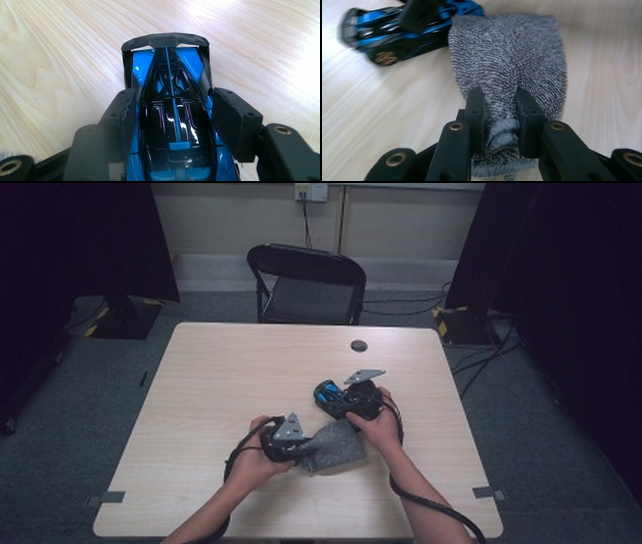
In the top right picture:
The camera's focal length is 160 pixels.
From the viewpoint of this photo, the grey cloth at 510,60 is 10.1 cm away.
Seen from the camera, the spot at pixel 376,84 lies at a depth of 16.5 cm.
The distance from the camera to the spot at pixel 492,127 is 8.5 cm.
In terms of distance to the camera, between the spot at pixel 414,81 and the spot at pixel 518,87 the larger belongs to the spot at pixel 414,81.
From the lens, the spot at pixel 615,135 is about 13.1 cm away.
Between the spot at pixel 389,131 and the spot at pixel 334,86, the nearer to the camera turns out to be the spot at pixel 389,131.
